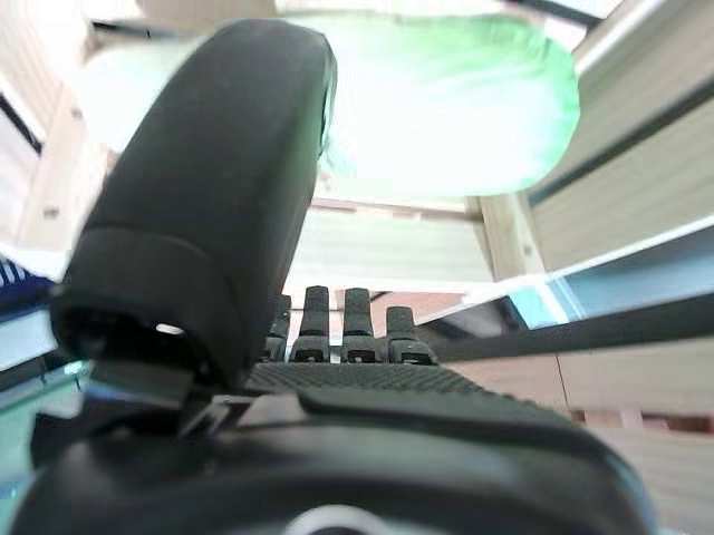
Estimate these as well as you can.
So how far is the spot at pixel (161, 338) from the spot at pixel (106, 347) in metres?
0.009 m

Depth reading at the spot at pixel (161, 338) in metres?
0.057 m

please estimate depth for the spot at pixel (132, 407)
Measure in metres.
0.051 m

checking depth order, the spot at pixel (106, 347) or the spot at pixel (326, 278) nearer the camera?
The spot at pixel (106, 347)

